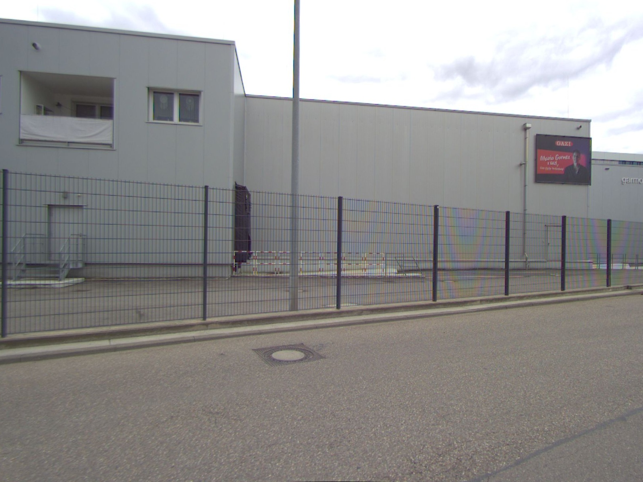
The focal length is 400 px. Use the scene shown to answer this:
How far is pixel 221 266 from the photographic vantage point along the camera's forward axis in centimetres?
1699

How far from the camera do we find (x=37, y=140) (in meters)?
16.1

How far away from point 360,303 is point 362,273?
10.4m

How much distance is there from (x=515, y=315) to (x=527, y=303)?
6.43 feet

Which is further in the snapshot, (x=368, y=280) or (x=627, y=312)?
(x=368, y=280)

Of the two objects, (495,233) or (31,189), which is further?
(495,233)

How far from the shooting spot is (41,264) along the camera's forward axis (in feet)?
53.0

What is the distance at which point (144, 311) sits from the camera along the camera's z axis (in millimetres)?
7876

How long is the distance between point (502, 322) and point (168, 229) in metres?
13.6

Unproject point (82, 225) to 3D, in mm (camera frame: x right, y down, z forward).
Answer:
(-9486, -599, 16276)

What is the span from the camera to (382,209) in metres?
23.8

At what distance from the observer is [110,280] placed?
49.3ft

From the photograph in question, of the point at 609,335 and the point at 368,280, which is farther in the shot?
the point at 368,280

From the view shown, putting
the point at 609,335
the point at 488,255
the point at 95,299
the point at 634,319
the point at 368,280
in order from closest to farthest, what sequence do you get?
the point at 609,335, the point at 634,319, the point at 95,299, the point at 368,280, the point at 488,255

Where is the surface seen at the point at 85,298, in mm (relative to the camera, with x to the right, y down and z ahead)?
(-5743, 1355, 9940)

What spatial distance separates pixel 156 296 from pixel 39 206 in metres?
9.28

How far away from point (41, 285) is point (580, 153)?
29731 mm

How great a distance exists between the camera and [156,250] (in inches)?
652

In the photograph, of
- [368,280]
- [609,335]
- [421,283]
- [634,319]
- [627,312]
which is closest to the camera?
[609,335]

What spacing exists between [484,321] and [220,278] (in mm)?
11142

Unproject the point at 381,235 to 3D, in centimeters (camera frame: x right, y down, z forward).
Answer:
(365, -33, 2381)

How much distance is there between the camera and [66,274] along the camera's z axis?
15.3 metres

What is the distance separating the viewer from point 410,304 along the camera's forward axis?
8342 millimetres
